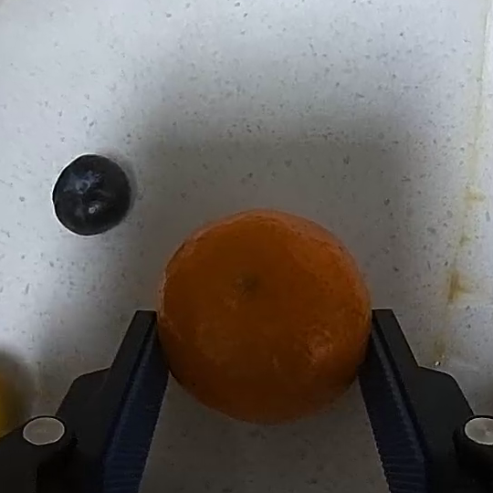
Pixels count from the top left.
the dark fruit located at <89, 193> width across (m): 0.022
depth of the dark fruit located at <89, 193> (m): 0.144
